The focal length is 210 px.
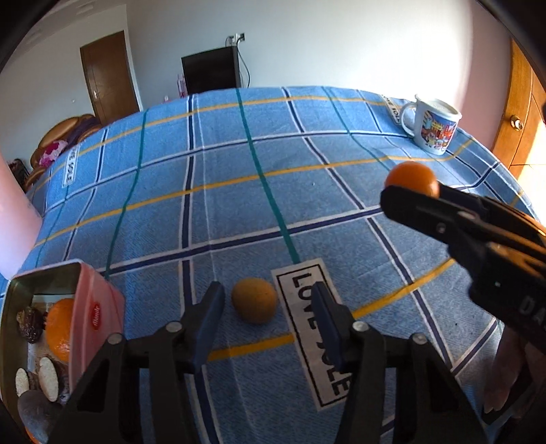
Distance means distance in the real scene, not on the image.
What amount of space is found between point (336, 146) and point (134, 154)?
28.6 centimetres

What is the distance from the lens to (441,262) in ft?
0.434

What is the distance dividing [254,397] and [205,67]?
1893 mm

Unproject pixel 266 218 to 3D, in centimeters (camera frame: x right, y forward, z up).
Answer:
(-0.1, 17.2, 1.3)

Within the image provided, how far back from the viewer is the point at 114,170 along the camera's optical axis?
0.760 ft

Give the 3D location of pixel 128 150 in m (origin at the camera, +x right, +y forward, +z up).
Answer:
(-0.205, 0.240, 0.123)

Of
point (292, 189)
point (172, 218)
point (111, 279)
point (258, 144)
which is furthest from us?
point (258, 144)

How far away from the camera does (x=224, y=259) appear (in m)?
0.146

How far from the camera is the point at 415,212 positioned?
7.5 centimetres

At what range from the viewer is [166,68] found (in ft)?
5.986

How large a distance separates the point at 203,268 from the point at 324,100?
1.067 feet

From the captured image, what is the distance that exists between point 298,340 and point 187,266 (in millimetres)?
91

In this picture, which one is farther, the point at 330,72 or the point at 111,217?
the point at 330,72

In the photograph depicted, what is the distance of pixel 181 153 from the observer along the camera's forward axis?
245 mm

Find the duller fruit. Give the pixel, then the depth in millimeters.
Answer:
[254, 301], 109 millimeters

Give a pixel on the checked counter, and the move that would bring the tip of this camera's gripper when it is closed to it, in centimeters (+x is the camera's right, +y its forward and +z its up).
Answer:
[239, 205], offset (-2.4, 5.2, 6.0)

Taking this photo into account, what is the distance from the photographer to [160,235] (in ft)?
0.531

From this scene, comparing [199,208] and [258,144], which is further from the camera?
[258,144]

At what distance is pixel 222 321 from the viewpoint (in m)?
0.116

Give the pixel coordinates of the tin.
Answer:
(44, 273)
